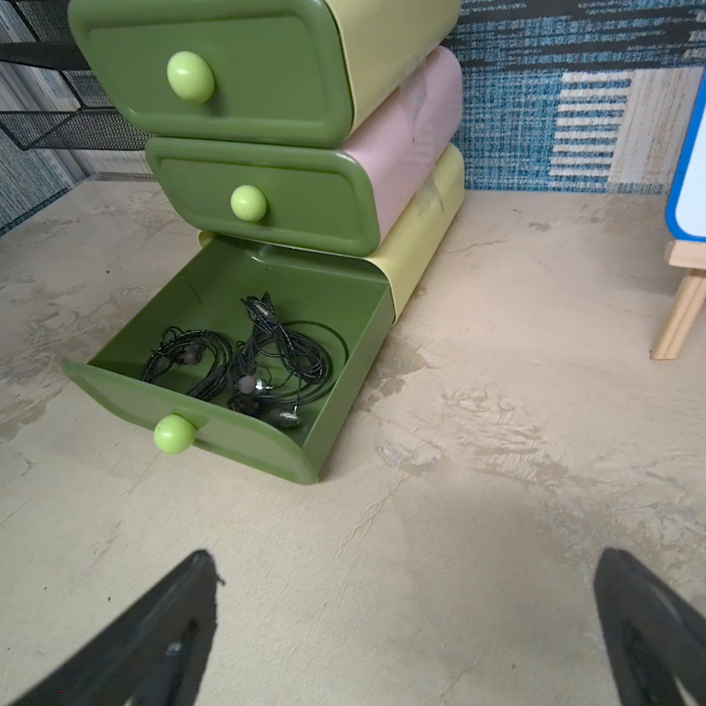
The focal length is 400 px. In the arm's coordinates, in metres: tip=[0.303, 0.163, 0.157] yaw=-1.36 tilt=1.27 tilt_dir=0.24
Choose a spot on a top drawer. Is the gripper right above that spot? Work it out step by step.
Top drawer: pixel (279, 72)
Going straight down, the gripper lands at: (442, 685)
Gap right in the image ≈ -0.067 m
Gap up in the image ≈ 0.225 m
Image right, in the arm's axes = (cos(yaw), sin(yaw)) = (cos(-1.36), sin(-1.36)) = (0.209, -0.978)
Image up, in the arm's axes = (-sin(yaw), cos(yaw)) = (0.978, 0.209)
Move = gap right × image right + gap up × image up = -0.067 × (0.209, -0.978) + 0.225 × (0.978, 0.209) = (0.206, 0.113) m
New position = tip + move = (0.303, 0.163) + (0.206, 0.113) = (0.509, 0.276) m
Length of the move = √(0.206² + 0.113²) = 0.235 m
Lined up (within 0.02 m)? 0.235 ≥ 0.02, so no
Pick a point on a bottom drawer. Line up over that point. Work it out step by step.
Bottom drawer: pixel (334, 290)
Going straight down, the gripper lands at: (442, 685)
Gap right in the image ≈ -0.089 m
Gap up in the image ≈ 0.284 m
Image right, in the arm's axes = (cos(yaw), sin(yaw)) = (cos(-1.36), sin(-1.36)) = (0.209, -0.978)
Image up, in the arm's axes = (-sin(yaw), cos(yaw)) = (0.978, 0.209)
Move = gap right × image right + gap up × image up = -0.089 × (0.209, -0.978) + 0.284 × (0.978, 0.209) = (0.259, 0.146) m
New position = tip + move = (0.303, 0.163) + (0.259, 0.146) = (0.562, 0.309) m
Length of the move = √(0.259² + 0.146²) = 0.297 m
Lined up to begin with (within 0.02 m)? 0.297 ≥ 0.02, so no
